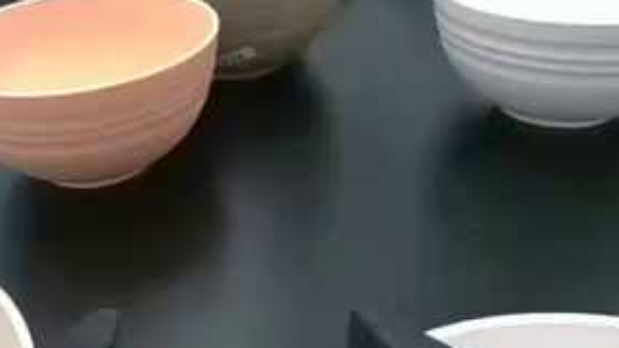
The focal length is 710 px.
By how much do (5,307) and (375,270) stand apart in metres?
0.174

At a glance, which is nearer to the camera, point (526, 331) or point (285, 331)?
point (526, 331)

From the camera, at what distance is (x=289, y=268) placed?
32.3cm

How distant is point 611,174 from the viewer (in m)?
0.390

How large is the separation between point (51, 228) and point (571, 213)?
254 millimetres

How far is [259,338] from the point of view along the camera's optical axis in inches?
11.22

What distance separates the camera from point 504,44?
0.373 m

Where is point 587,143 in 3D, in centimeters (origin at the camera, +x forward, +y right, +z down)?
(41.7, 14.5, -1.5)

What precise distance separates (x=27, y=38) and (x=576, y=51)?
294 mm

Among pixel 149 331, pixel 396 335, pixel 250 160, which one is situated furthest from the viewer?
pixel 250 160

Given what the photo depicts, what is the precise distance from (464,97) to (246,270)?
21.1cm

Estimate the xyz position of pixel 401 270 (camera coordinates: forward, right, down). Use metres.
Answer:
(0.323, 0.039, 0.043)

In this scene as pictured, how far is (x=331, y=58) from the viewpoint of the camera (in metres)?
0.527

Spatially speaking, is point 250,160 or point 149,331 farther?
point 250,160

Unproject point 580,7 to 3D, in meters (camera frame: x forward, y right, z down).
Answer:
(0.466, 0.157, -0.098)

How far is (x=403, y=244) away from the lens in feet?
1.116

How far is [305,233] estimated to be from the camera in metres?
0.346

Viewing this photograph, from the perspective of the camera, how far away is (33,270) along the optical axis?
317 millimetres

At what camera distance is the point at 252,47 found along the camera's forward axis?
1.498ft

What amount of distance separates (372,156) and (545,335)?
0.736 feet

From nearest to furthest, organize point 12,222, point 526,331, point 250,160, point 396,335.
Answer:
point 396,335 < point 526,331 < point 12,222 < point 250,160

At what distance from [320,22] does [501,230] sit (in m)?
0.196

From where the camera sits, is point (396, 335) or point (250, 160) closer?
point (396, 335)
